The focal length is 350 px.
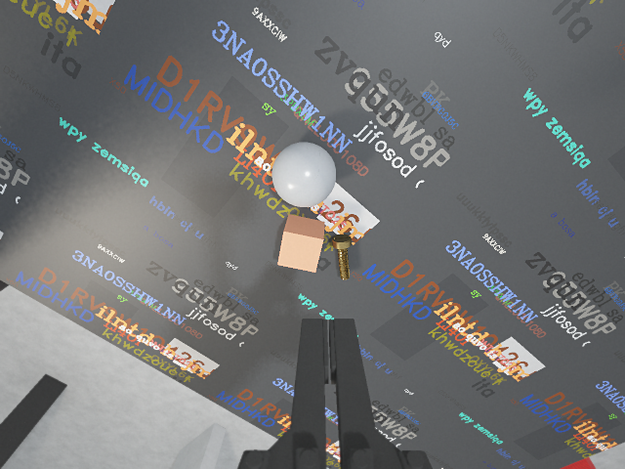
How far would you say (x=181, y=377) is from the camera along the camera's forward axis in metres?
0.37

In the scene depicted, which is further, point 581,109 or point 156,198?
point 156,198

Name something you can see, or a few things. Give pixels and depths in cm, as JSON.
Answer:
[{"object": "bolt", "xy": [343, 253], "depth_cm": 27.1}, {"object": "cube", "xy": [302, 243], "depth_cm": 24.9}, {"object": "ball", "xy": [304, 174], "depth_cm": 21.1}]

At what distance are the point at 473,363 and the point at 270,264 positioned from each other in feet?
0.71

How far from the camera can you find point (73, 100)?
0.787 ft

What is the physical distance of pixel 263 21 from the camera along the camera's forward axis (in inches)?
8.30

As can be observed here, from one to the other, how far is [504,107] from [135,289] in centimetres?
32.7

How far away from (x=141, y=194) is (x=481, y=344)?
0.32 m

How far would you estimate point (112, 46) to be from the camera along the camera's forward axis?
22.3 centimetres

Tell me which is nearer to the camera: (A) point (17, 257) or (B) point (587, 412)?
(A) point (17, 257)

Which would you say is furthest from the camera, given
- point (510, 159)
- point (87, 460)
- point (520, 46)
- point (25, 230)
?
point (87, 460)

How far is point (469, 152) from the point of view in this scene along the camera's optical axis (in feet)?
0.79

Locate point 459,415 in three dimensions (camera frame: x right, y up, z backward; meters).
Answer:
(0.156, -0.192, -0.369)

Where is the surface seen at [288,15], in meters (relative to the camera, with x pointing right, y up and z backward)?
(-0.014, 0.131, -0.208)

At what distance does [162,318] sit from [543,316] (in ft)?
1.12

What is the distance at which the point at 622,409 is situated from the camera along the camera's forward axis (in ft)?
1.15

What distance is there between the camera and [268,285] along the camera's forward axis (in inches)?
11.98

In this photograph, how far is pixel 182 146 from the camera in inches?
9.86
